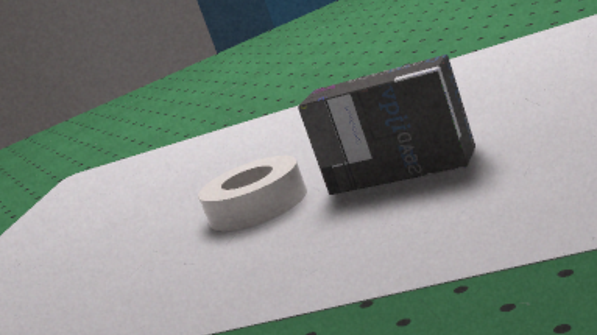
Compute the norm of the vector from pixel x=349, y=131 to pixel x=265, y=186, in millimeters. 55
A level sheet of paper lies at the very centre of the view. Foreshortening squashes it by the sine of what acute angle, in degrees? 16
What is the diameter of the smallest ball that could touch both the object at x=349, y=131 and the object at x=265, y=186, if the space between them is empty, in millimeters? 18
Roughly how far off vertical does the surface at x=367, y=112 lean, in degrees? 0
